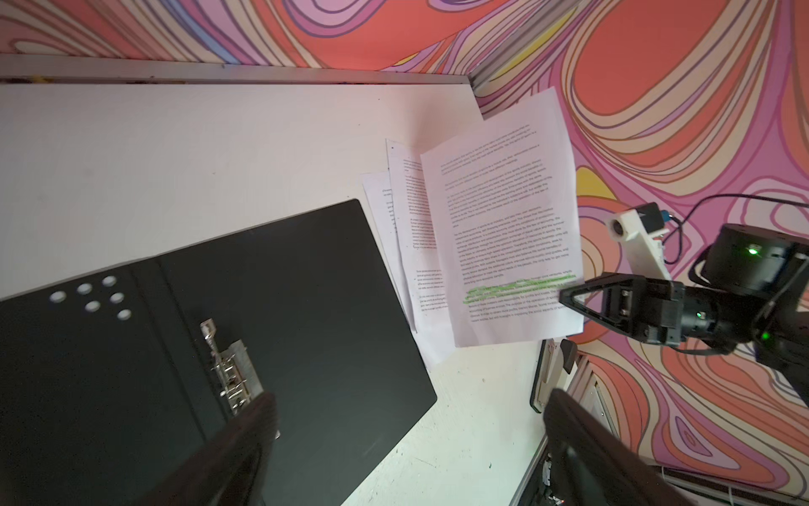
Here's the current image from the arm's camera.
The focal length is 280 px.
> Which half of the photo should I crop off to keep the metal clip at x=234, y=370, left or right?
Right.
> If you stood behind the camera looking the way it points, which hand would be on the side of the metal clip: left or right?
Left.
